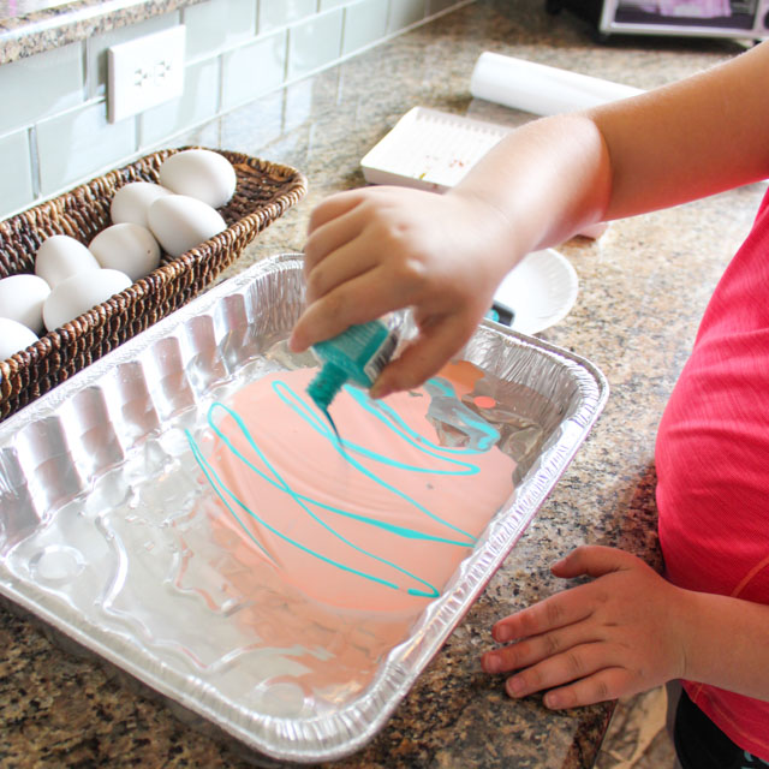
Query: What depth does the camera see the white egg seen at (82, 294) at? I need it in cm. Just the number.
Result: 86.1
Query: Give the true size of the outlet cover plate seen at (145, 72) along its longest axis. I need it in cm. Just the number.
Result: 10.8
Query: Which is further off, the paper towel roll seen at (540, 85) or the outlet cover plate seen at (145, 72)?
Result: paper towel roll
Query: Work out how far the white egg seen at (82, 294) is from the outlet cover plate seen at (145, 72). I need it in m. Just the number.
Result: 0.335
